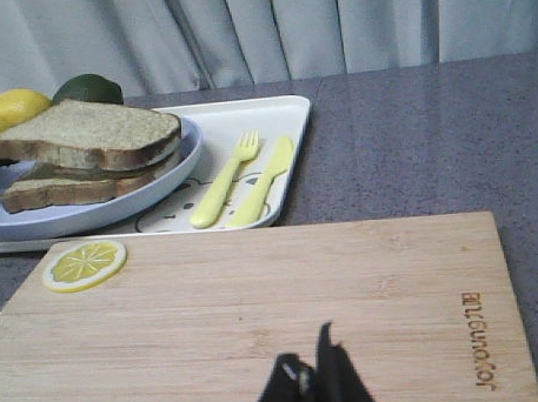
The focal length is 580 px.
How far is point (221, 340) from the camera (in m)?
0.334
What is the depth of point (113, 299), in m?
0.382
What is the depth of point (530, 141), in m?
0.506
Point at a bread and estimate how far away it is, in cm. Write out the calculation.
Location: (87, 135)
Opposite edges: (12, 127), (177, 145)
Size in pixels = √((177 − 12)² + (145 − 127)²) = 166 px
True size ≈ 14.6 cm
Distance from the camera = focal length × true size ÷ size in pixels = 580 × 14.6 ÷ 166 = 51.0 cm
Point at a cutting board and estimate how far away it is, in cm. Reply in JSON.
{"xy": [103, 394], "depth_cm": 31.4}
